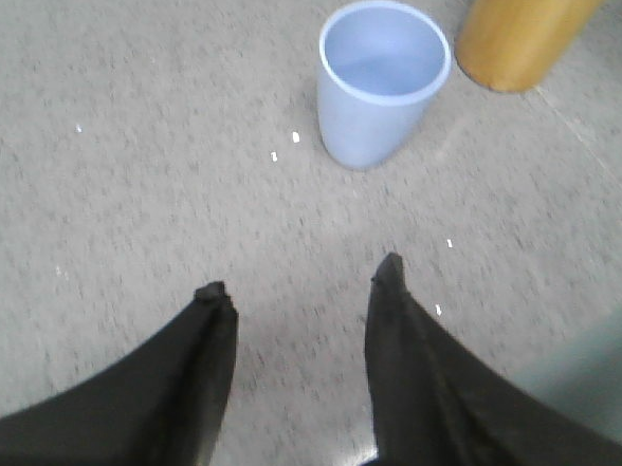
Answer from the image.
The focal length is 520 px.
Input: How far apart are the spot at x=313, y=265 and the spot at x=267, y=3 in real space, point to point? Roughly is fine.
Output: 25 cm.
Input: Where along the depth axis is the spot at x=163, y=259, counting from the camera? Roughly is fine.
Output: 36 cm.
Input: what is distance of the spot at x=462, y=192 to the camera
Roughly is fine.
Output: 39 cm.
Input: Find the distance between the spot at x=290, y=442 and the spot at x=116, y=342. Roughly is fine.
Output: 12 cm.
Input: For this image, determine the depth of the spot at x=290, y=442. Roughly is fine.
Output: 32 cm.
Input: For the spot at x=267, y=3 and the spot at x=604, y=294, how much farther from the camera is the first? Roughly is fine.
Output: 8 cm.
Input: If I'm looking through this camera, how far away is the spot at x=116, y=342? Roughly is fine.
Output: 33 cm.
Input: distance camera the spot at x=313, y=265
Roughly is fine.
Output: 36 cm.
